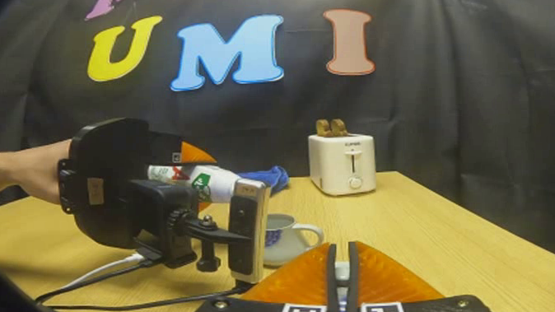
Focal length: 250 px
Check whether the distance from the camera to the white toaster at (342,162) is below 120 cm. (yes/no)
Yes

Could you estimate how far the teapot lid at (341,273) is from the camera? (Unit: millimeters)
98

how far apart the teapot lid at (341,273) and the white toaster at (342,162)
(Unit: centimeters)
47.7

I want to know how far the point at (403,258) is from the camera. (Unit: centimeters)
27.1

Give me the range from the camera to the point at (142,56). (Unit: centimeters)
68.6

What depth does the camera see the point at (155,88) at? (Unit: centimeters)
74.2

